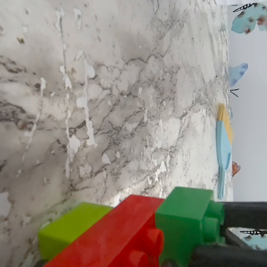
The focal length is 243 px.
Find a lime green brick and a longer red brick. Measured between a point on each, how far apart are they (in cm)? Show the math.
Lime green brick: pixel (69, 230), depth: about 8.8 cm
Longer red brick: pixel (103, 260), depth: about 7.1 cm
Difference across the image: about 1.2 cm
Depth difference = 8.8 - 7.1 = 1.7 cm
Total distance = sqrt(difference across the image^2 + depth difference^2) = sqrt(1.2^2 + 1.7^2) = 2.1 cm
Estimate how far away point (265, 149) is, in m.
0.624
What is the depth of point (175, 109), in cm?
23.2
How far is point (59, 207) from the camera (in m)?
0.105
